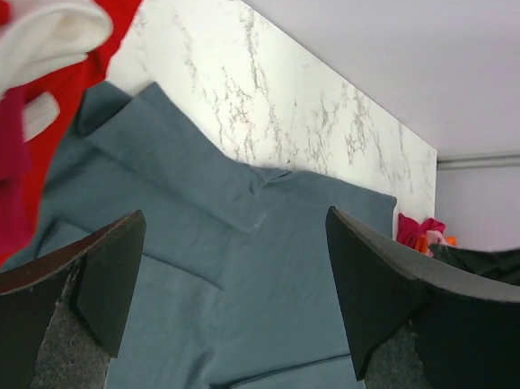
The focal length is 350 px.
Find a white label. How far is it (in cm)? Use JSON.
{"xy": [41, 111], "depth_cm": 19.0}
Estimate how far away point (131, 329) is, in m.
0.320
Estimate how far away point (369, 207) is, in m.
0.605
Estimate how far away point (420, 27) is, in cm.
43.7
